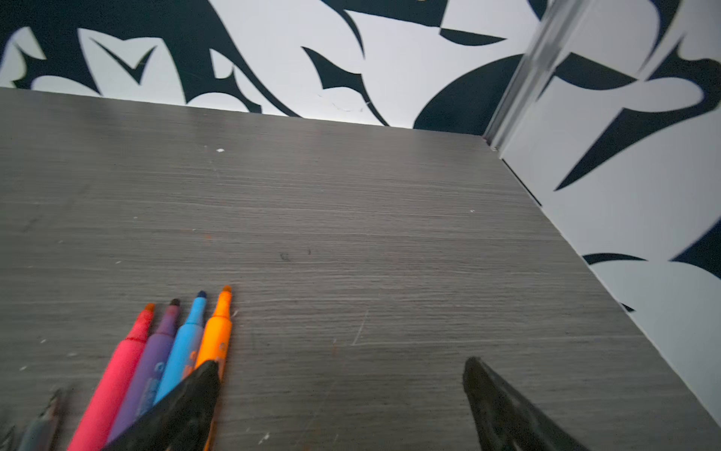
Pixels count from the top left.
In three-dimensional space, how far apart are the surface at (503, 119) and the surface at (227, 96)?
1. 0.298 m
2. 0.472 m
=> 2
Okay, the surface at (583, 206) versus the surface at (503, 119): which one's closer to the camera?
1. the surface at (503, 119)
2. the surface at (583, 206)
=> 2
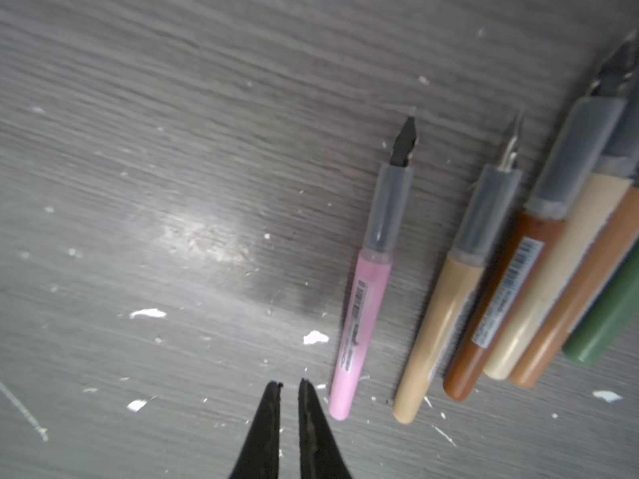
In three-dimensional space, how far apart are the surface at (496, 440) and the surface at (361, 145)?
1. 0.068 m
2. 0.243 m
3. 0.104 m
4. 0.159 m
=> 4
Okay, the surface at (561, 306) versus the surface at (496, 440): which one's closer to the camera?
1. the surface at (496, 440)
2. the surface at (561, 306)
=> 2
